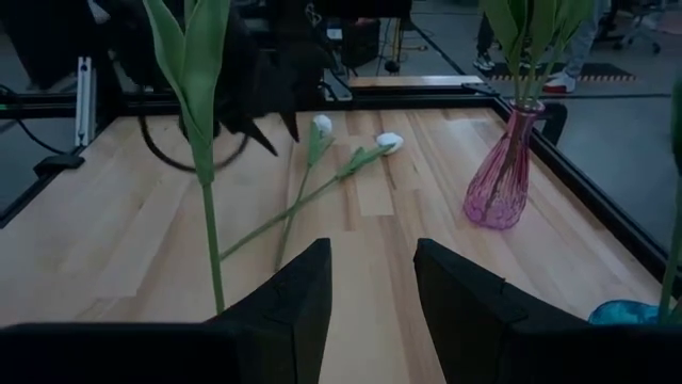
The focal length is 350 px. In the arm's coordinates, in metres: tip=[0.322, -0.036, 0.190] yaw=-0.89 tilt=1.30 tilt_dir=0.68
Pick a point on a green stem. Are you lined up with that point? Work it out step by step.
Green stem: pixel (290, 219)
Spot straight below the gripper: below the picture
Offset right in the picture: about -0.078 m
Offset up in the picture: about 0.244 m
Picture right, in the arm's axes = (cos(yaw), sin(yaw)) = (cos(-0.89), sin(-0.89)) = (0.629, -0.777)
Picture up, in the arm's axes = (-sin(yaw), cos(yaw)) = (0.777, 0.629)
Move = offset right * picture right + offset up * picture up = -0.078 * (0.629, -0.777) + 0.244 * (0.777, 0.629) = (0.141, 0.214) m
New position = tip + move = (0.322, -0.036) + (0.141, 0.214) = (0.463, 0.178) m
Distance to move = sqrt(0.141^2 + 0.214^2) = 0.256 m
Lined up (within 0.02 m)? 0.256 >= 0.02, so no
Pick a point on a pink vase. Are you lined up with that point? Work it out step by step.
Pink vase: pixel (496, 197)
Spot straight below the gripper: below the picture
Offset right in the picture: about 0.161 m
Offset up in the picture: about 0.238 m
Picture right, in the arm's axes = (cos(yaw), sin(yaw)) = (cos(-0.89), sin(-0.89)) = (0.629, -0.777)
Picture up, in the arm's axes = (-sin(yaw), cos(yaw)) = (0.777, 0.629)
Move = offset right * picture right + offset up * picture up = 0.161 * (0.629, -0.777) + 0.238 * (0.777, 0.629) = (0.286, 0.025) m
New position = tip + move = (0.322, -0.036) + (0.286, 0.025) = (0.608, -0.011) m
Distance to move = sqrt(0.286^2 + 0.025^2) = 0.287 m
Lined up (within 0.02 m)? 0.287 >= 0.02, so no
